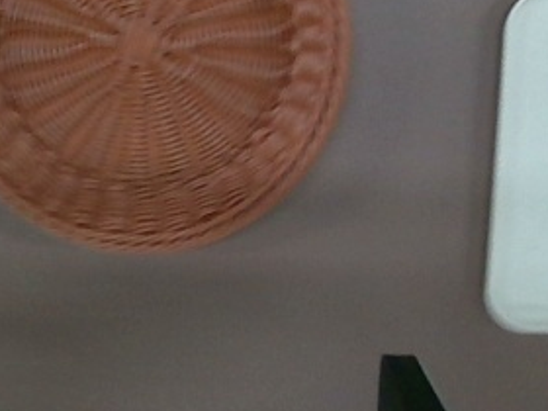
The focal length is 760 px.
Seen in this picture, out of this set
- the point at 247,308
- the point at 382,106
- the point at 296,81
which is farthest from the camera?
the point at 247,308

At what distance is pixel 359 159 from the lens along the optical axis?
1.934 feet

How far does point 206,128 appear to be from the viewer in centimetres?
56.2

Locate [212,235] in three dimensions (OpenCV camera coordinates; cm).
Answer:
(-4.4, 2.0, 53.8)

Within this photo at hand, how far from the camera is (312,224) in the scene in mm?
601

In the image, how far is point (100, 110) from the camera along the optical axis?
55.8 centimetres

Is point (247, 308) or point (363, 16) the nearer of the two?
point (363, 16)

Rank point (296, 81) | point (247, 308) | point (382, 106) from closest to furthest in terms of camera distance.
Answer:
1. point (296, 81)
2. point (382, 106)
3. point (247, 308)

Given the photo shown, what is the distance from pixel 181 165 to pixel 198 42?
0.306 feet

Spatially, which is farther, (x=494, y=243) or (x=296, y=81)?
(x=494, y=243)

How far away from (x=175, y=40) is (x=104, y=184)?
12.1cm

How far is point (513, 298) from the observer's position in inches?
24.46

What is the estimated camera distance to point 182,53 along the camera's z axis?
549 mm

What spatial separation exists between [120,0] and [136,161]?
0.12 metres

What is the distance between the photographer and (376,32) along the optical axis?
565 millimetres

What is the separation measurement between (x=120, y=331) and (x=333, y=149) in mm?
225

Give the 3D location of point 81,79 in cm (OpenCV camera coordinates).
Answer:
(-14.4, -9.4, 55.2)

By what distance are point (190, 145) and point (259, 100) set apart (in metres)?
0.06

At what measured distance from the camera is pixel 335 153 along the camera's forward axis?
588 millimetres

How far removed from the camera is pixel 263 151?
55.1cm

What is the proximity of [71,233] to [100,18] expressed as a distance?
15.8 centimetres

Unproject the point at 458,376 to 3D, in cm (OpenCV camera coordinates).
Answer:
(14.7, 13.5, 63.9)

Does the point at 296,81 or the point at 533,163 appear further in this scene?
the point at 533,163
